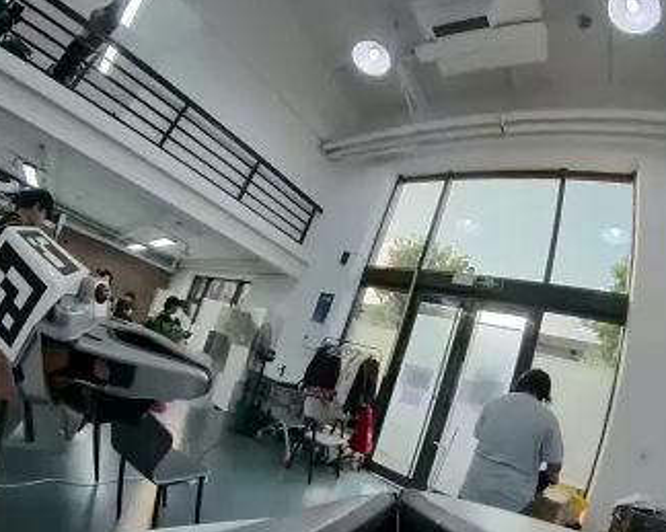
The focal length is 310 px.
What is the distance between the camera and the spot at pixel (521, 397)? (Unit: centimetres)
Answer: The camera is 144.3 centimetres from the spot at pixel (521, 397).
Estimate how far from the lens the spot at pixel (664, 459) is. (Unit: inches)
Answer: Maybe 52.9 inches.
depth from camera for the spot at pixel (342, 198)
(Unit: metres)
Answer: Its depth is about 5.625 metres.
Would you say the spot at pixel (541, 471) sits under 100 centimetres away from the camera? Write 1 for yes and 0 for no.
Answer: 0
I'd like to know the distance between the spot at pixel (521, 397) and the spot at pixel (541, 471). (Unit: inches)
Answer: Roughly 20.8 inches.
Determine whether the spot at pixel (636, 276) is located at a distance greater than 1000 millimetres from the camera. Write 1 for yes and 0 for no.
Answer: 1
